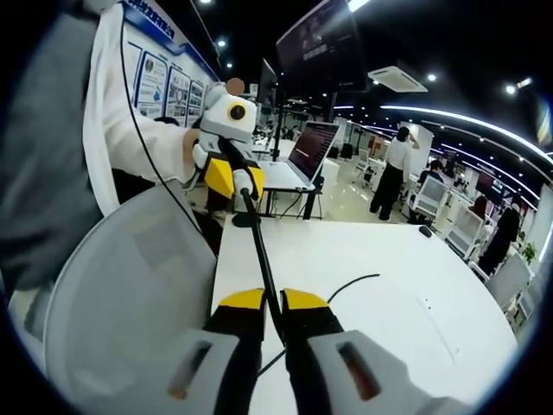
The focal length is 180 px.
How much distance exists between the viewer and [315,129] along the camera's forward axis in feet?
2.333

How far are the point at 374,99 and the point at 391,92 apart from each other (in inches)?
42.38

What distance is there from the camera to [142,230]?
0.781 feet

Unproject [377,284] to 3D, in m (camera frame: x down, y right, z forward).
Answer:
(0.223, 0.293, 0.439)

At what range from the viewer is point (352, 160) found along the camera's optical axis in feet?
17.301

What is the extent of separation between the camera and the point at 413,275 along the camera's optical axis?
0.478 metres

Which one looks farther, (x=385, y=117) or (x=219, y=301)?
(x=385, y=117)

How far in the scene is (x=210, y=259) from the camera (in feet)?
1.414

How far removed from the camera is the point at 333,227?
71.0 cm

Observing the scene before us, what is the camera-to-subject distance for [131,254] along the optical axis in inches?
8.00

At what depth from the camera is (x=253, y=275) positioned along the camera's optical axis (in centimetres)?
43.2

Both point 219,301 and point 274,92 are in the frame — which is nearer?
point 219,301

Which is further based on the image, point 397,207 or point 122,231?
point 397,207

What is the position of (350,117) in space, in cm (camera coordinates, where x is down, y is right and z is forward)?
(-294.3, 237.2, 499.6)

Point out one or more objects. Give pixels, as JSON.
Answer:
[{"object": "cable", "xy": [259, 245]}]

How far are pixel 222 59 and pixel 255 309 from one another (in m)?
4.782

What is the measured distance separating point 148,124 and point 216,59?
166.04 inches

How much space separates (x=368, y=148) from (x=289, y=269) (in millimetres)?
5738
